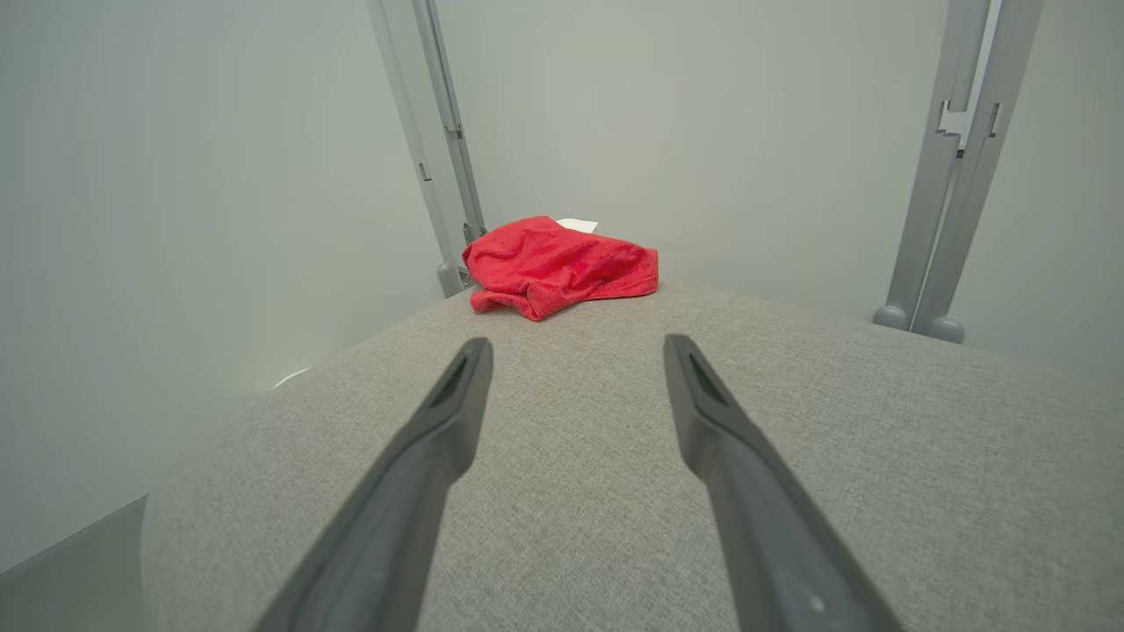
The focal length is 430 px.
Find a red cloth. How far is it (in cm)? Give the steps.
Location: (544, 266)
Edges: (479, 282), (634, 244)
Size in pixels = √((634 - 479)² + (282 - 244)²) = 160 px
True size ≈ 17.5 cm
Depth = focal length × true size / size in pixels = 430 × 17.5 / 160 = 47.0 cm
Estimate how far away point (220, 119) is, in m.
0.645
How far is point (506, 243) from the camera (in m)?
0.507
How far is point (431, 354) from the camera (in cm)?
41.1
